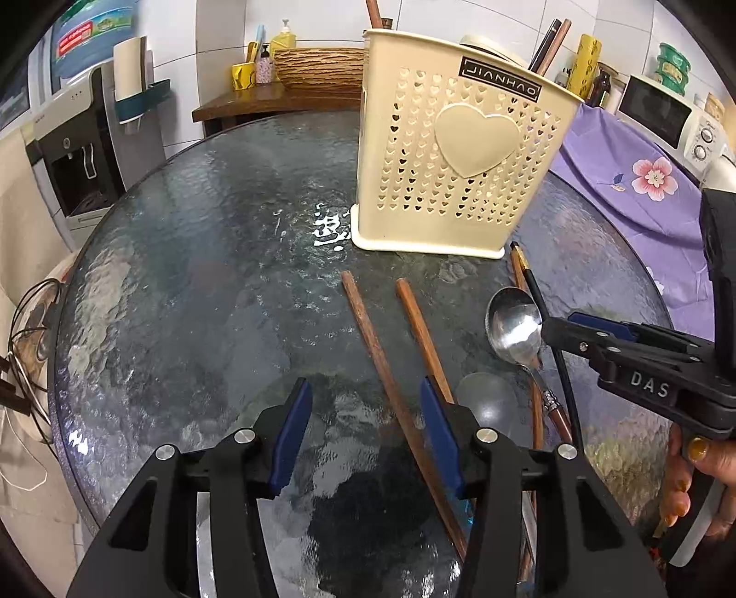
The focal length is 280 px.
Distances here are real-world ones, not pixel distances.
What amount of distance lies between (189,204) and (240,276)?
13.8 cm

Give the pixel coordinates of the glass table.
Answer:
(193,258)

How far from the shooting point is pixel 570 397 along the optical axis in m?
0.14

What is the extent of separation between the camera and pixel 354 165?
309mm

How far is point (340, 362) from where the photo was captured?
0.16 metres

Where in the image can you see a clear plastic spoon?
(488,400)

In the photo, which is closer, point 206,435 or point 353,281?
point 206,435

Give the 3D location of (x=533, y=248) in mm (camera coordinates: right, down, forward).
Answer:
(171, -63, 251)

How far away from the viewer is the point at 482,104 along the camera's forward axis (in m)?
0.12

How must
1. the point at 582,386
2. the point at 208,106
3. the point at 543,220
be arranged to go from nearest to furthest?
the point at 582,386 → the point at 543,220 → the point at 208,106

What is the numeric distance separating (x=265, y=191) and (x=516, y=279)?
25.2 centimetres

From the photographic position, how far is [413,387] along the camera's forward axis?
5.94 inches

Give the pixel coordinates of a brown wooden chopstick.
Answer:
(391, 391)

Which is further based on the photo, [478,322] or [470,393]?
[478,322]

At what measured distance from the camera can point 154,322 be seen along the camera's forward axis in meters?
0.15

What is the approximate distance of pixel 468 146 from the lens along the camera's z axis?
5.57 inches

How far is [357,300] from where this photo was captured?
177mm

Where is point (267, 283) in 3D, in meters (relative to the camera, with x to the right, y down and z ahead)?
(-0.069, -0.018, 0.184)

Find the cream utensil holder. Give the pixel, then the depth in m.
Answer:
(456, 152), 0.145 m

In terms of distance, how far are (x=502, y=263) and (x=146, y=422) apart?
11.37 inches
